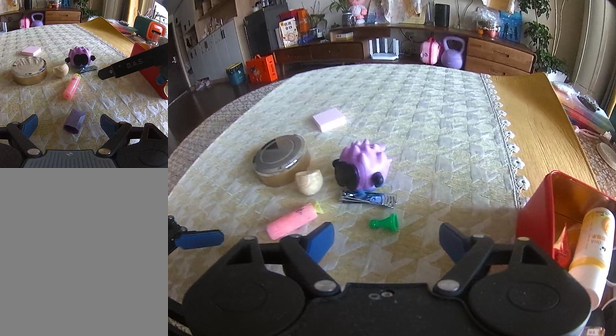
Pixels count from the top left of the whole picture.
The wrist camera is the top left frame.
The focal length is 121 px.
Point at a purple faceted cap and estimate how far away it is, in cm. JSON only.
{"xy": [74, 121], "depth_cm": 15.4}
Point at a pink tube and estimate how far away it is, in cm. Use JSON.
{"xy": [71, 87], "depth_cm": 20.7}
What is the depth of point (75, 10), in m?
1.473
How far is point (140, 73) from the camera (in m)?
0.292
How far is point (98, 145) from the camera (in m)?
0.144
